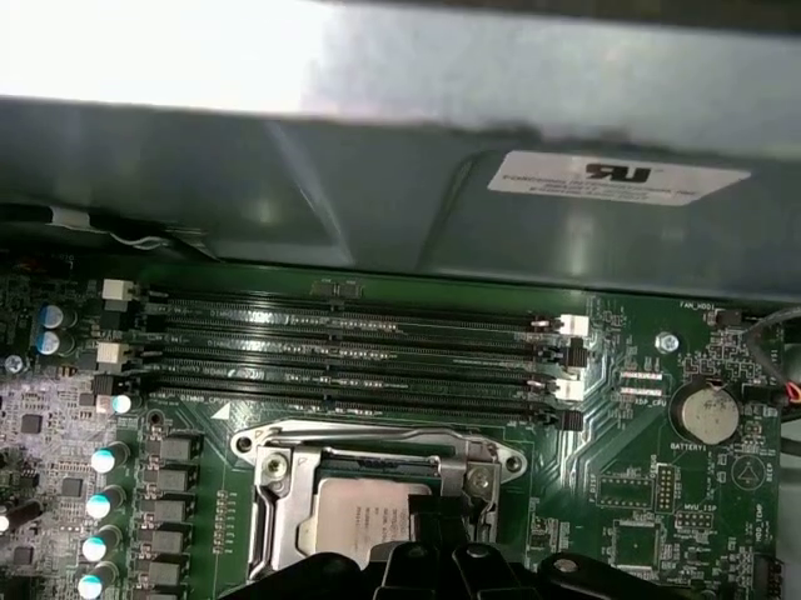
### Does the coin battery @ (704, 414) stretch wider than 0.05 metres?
no

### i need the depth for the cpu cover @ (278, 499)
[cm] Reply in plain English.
The cpu cover @ (278, 499) appears at a camera distance of 16.7 centimetres.

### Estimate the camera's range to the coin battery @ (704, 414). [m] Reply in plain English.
The camera is separated from the coin battery @ (704, 414) by 0.169 metres.

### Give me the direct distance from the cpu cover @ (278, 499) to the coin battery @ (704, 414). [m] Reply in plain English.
The actual distance between the cpu cover @ (278, 499) and the coin battery @ (704, 414) is close to 0.149 metres.

